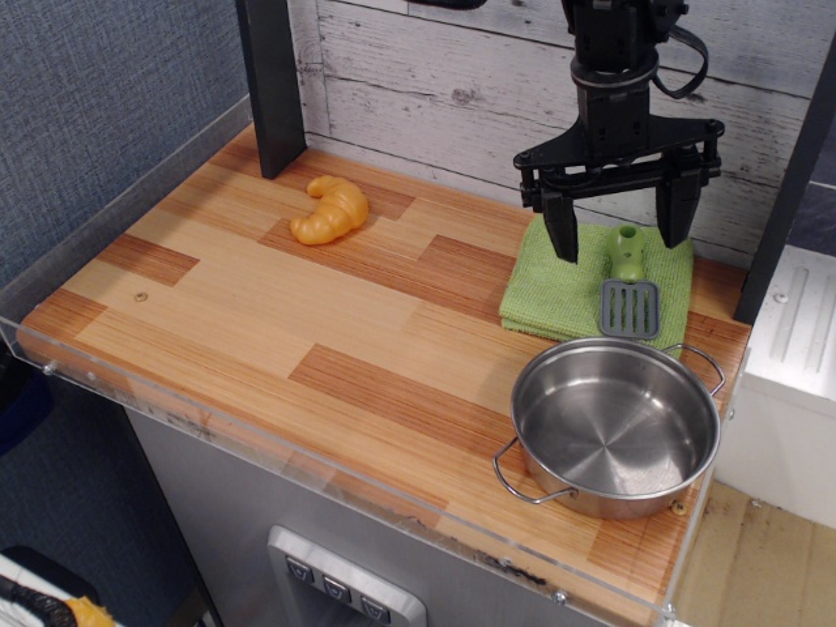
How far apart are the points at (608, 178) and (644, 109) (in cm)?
4.6
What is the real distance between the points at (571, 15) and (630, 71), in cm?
3.8
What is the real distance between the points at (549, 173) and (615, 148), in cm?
3.7
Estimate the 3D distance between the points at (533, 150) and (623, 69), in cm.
6.7
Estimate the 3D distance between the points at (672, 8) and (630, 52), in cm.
2.8
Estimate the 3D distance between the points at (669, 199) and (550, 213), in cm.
6.3
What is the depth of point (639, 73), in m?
0.36
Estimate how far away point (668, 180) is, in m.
0.40
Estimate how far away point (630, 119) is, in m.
0.38
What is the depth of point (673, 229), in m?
0.42
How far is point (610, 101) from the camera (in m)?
0.37
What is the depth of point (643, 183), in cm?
41.1
